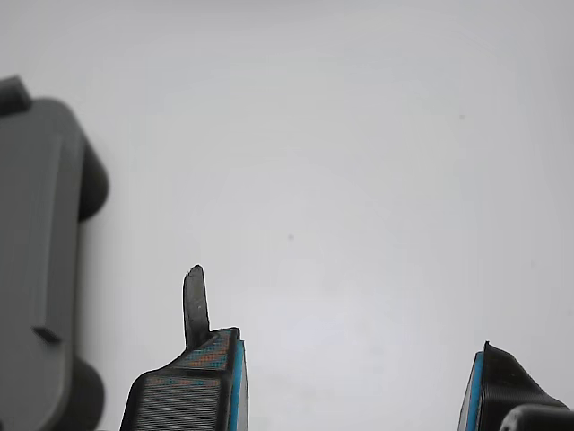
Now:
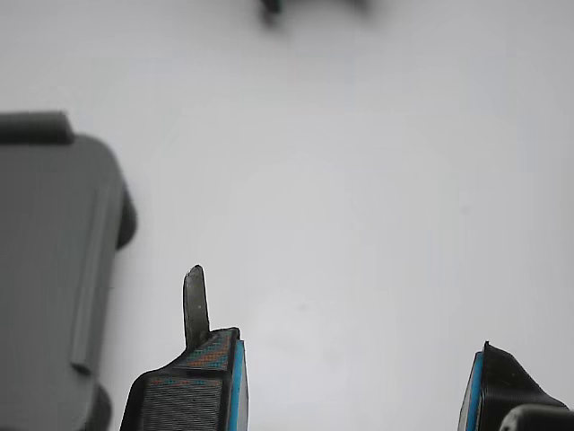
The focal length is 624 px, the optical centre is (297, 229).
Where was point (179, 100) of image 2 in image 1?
[142, 58]
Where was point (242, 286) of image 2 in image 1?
[224, 231]
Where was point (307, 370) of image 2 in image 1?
[304, 311]
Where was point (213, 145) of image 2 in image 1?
[180, 95]
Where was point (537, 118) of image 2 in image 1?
[520, 22]
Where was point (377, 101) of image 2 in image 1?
[347, 27]
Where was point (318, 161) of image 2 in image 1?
[292, 92]
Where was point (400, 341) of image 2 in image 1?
[405, 266]
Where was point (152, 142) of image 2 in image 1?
[118, 103]
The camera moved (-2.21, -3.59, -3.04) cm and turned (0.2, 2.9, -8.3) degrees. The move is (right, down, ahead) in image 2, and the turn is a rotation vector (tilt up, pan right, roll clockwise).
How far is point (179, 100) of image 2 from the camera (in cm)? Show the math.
In image 1: (142, 58)
Lens distortion: too large to triangulate
Depth by eye ≈ 38.9 cm
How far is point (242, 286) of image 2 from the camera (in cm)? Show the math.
In image 1: (224, 231)
Lens distortion: small
Corrected for the turn = (224, 231) rotated by (-0.2, -2.9, 8.3) degrees = (192, 220)
Shift in y = 220 − 286 = -66 px
Pixels from centre = 220 − 229 = -9 px
Depth = (focal length × move down − pixels from centre × move ahead) / shift = (624 × (-3.59) − (-9) × (-3.04)) / (-66) = (-2240.16 − 27.36) / (-66) = -2267.52 / (-66) = 34.4 cm
